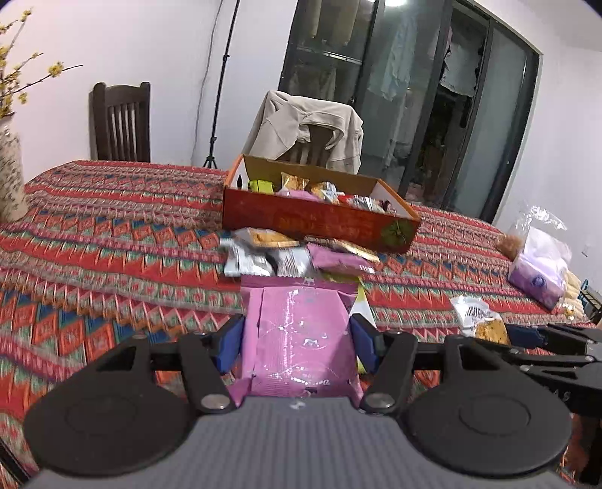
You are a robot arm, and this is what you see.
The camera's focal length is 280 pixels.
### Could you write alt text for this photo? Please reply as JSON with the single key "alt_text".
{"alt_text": "A robot gripper holds a shiny packet above a table with a patterned red cloth, with an open box of assorted packets behind it."}

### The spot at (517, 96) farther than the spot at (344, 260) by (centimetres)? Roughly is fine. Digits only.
144

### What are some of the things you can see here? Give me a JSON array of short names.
["gripper", "snack packets", "open cardboard box", "patterned tablecloth", "wooden chairs", "beige jacket", "vase with yellow flowers", "tissue pack", "black stand", "glass sliding doors"]

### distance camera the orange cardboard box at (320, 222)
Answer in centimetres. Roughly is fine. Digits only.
44

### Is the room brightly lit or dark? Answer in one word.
Bright

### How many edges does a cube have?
A cube has 12 edges.

